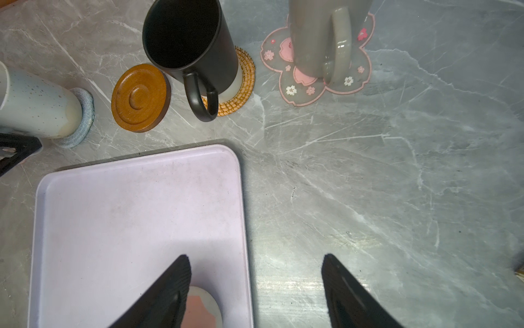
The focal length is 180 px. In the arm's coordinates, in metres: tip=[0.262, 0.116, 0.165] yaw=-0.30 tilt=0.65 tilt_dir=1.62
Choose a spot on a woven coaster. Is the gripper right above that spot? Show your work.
Woven coaster: at (243, 82)
Where the gripper would land: (282, 216)
Gap right in the image: about -0.053 m
Gap up in the image: about 0.177 m
Image right, in the arm's axes = (cos(yaw), sin(yaw)) = (cos(-0.30), sin(-0.30)) = (0.955, -0.296)
Image up, in the arm's axes = (-sin(yaw), cos(yaw)) = (0.296, 0.955)
Move = gap right * image right + gap up * image up = -0.053 * (0.955, -0.296) + 0.177 * (0.296, 0.955) = (0.002, 0.185) m
New position = tip + move = (0.262, 0.116) + (0.002, 0.185) = (0.264, 0.301) m
Distance to move = sqrt(0.002^2 + 0.185^2) = 0.185 m
Lined up (within 0.02 m)? 0.185 >= 0.02, so no
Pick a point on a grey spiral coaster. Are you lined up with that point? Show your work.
Grey spiral coaster: at (85, 113)
Where the gripper would land: (282, 216)
Gap right in the image: about -0.354 m
Gap up in the image: about 0.160 m
Image right, in the arm's axes = (cos(yaw), sin(yaw)) = (cos(-0.30), sin(-0.30)) = (0.955, -0.296)
Image up, in the arm's axes = (-sin(yaw), cos(yaw)) = (0.296, 0.955)
Move = gap right * image right + gap up * image up = -0.354 * (0.955, -0.296) + 0.160 * (0.296, 0.955) = (-0.291, 0.258) m
New position = tip + move = (0.262, 0.116) + (-0.291, 0.258) = (-0.029, 0.374) m
Distance to move = sqrt((-0.291)^2 + 0.258^2) = 0.389 m
Lined up (within 0.02 m)? 0.389 >= 0.02, so no
